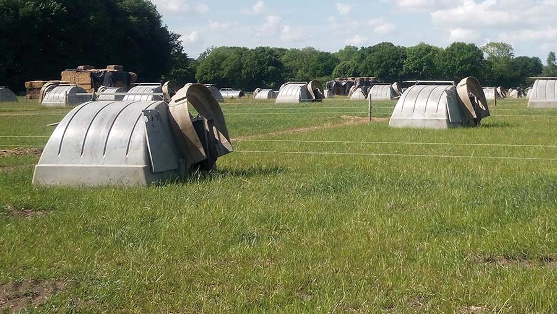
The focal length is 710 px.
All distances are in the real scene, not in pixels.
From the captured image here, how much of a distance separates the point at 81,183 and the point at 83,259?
3975mm

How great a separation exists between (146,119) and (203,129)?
1355 mm

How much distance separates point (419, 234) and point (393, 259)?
982 mm

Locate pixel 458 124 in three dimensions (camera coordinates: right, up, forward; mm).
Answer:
(5462, 993, 21359)

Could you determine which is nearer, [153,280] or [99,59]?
[153,280]

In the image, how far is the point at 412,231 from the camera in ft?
24.1

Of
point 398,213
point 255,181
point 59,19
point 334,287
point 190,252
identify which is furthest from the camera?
point 59,19

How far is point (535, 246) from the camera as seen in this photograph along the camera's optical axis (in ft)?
21.8

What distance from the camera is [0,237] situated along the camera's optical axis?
23.5 feet

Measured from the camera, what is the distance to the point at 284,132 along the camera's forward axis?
70.2ft

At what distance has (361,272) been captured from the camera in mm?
5984

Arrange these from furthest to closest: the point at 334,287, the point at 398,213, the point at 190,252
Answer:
the point at 398,213
the point at 190,252
the point at 334,287

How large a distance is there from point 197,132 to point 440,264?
6103 millimetres

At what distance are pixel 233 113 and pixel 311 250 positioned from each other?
26.3 m

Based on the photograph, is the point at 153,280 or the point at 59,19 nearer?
the point at 153,280

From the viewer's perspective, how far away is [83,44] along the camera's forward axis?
71625 millimetres

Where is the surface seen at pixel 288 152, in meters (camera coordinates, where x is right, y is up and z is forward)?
(0.20, 0.11, 14.99)

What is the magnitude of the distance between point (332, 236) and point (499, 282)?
6.37ft

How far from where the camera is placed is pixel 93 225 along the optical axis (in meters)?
7.70

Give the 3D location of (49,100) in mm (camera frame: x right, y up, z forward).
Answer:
(-13599, 3377, 41844)

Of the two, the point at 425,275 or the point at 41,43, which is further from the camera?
the point at 41,43

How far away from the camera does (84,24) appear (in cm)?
7038

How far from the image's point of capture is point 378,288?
220 inches
